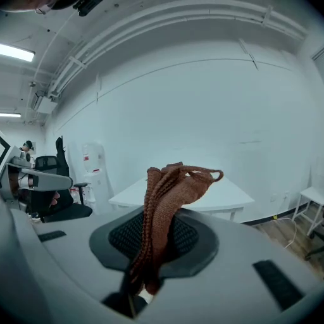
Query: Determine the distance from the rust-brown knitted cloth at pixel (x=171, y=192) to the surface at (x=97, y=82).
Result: 234.2 centimetres
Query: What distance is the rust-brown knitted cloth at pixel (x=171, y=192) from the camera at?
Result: 8.5 centimetres
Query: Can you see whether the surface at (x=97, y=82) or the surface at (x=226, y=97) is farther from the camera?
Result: The surface at (x=97, y=82)
